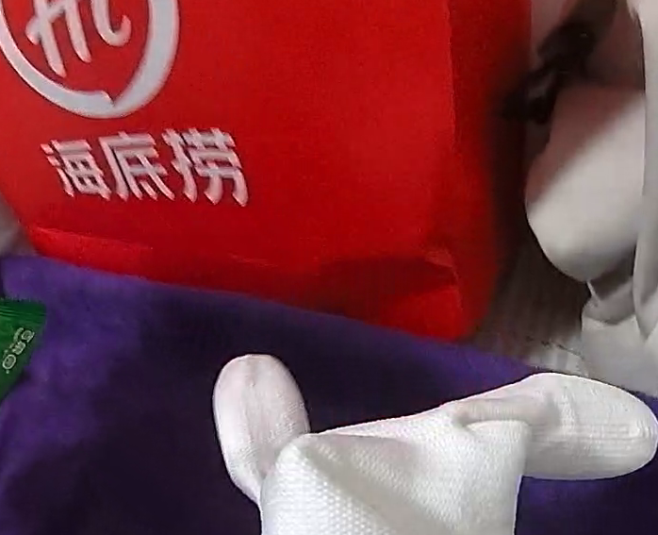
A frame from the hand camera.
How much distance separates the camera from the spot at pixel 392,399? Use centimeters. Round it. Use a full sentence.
From the viewpoint of this photo, the spot at pixel 392,399 is 19 cm away.
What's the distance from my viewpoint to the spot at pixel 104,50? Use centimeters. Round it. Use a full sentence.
Relative to the camera, the spot at pixel 104,50 sits at a depth of 17 cm.
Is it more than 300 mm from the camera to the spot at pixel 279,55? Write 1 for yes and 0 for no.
0
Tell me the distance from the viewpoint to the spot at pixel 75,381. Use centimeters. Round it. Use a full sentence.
The estimated depth of the spot at pixel 75,381 from the camera is 24 cm.
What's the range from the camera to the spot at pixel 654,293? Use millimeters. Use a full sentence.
The z-distance from the camera to the spot at pixel 654,293 is 159 mm.
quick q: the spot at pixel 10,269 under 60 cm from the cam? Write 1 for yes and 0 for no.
1
